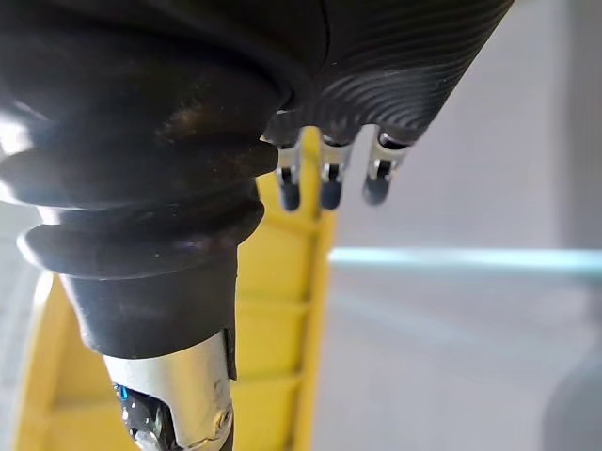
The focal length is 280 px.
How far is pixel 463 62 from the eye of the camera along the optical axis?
0.227 ft

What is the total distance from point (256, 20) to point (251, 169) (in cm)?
2.7

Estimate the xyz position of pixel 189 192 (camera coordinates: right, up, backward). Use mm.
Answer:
(-21, 9, -55)

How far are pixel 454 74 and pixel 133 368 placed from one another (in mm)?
112

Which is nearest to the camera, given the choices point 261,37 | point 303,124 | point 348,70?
point 261,37

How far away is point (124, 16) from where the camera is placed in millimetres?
34

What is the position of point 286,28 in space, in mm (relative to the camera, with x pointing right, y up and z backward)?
(-2, 34, -46)

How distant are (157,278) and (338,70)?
0.211 ft

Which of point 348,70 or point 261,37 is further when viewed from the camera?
point 348,70

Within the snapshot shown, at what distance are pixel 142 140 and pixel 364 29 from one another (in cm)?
4.7

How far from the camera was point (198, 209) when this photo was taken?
2.42 inches

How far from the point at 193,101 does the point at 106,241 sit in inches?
1.25

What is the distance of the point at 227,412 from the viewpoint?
9.1 centimetres

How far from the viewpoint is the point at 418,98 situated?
0.079m

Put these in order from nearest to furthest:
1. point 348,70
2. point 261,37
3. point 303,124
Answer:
point 261,37 < point 348,70 < point 303,124

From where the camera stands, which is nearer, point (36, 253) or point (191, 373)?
point (36, 253)

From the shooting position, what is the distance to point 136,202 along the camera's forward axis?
0.052m

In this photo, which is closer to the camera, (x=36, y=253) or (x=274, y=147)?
(x=36, y=253)

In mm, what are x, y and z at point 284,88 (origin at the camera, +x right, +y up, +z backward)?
(-2, 32, -60)

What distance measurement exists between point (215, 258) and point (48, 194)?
33 mm

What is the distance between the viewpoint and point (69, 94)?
1.58 inches

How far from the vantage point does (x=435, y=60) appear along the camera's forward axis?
0.213ft

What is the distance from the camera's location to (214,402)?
0.086 meters
